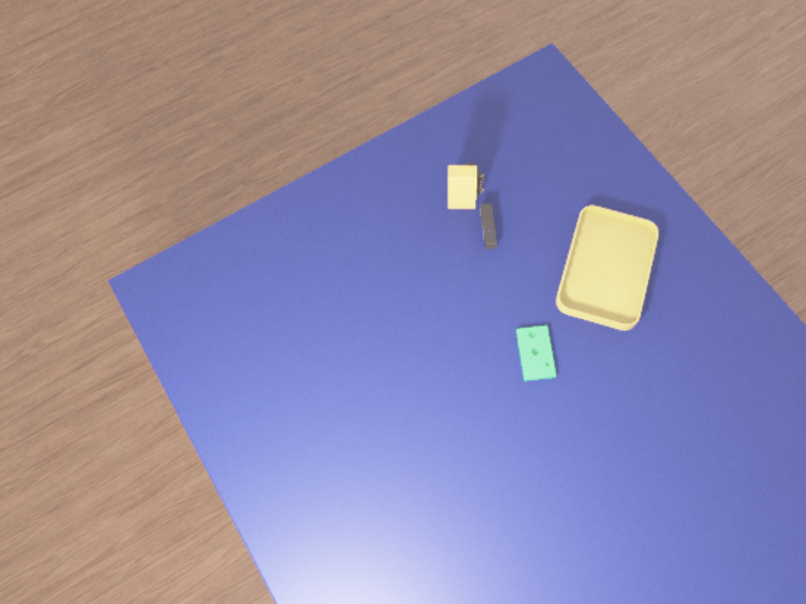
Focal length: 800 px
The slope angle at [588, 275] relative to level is 0 deg.
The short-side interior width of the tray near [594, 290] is 5 in.
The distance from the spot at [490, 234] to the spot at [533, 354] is 8 in.
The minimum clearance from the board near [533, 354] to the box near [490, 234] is 5 in.
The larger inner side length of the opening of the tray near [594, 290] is 7 in.
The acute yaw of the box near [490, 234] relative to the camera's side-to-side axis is 86 deg.
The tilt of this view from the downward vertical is 22 deg.
